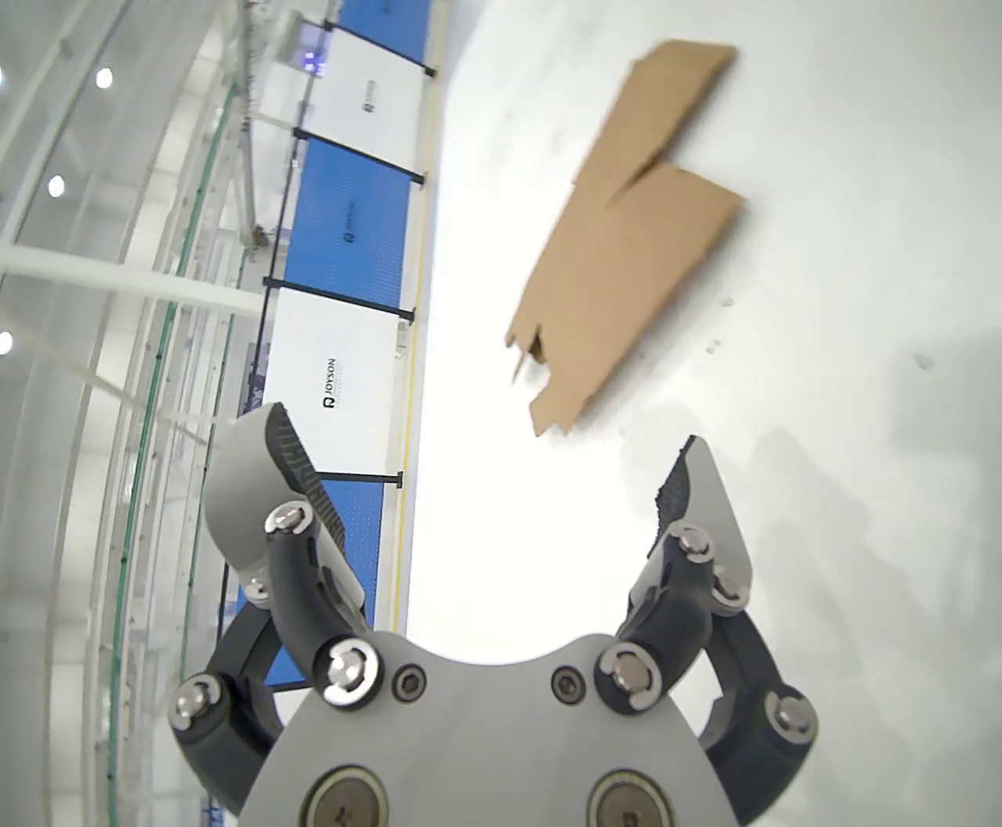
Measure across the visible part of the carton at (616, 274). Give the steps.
True size ≈ 23.9 cm
Opposite edges: (536, 434), (731, 48)
Size in pixels = sqrt((731 - 536)^2 + (434 - 48)^2) = 432 px
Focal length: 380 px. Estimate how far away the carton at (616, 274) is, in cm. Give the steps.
Depth = focal length * true size / size in pixels = 380 * 23.9 / 432 = 21.0 cm
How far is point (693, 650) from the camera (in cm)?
6.7
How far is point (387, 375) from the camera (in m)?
2.832
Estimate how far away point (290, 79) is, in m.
4.974
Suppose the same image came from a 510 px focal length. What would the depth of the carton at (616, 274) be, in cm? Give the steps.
Depth = focal length * true size / size in pixels = 510 * 23.9 / 432 = 28.2 cm
